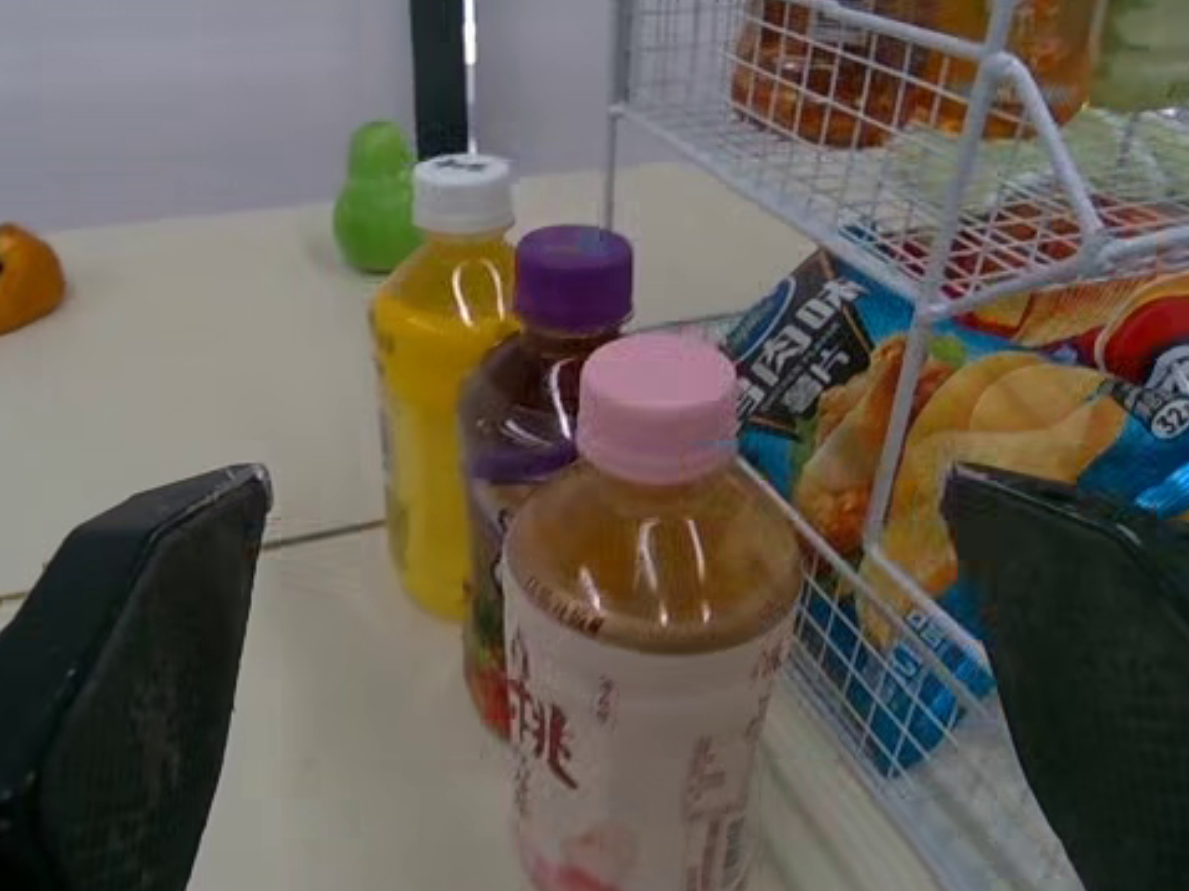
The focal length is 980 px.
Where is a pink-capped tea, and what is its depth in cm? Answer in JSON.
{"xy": [645, 650], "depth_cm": 18.3}
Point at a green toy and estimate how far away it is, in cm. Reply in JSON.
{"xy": [374, 195], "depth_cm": 57.9}
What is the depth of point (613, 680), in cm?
18.8
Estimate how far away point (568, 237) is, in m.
0.247
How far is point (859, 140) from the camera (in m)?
0.317
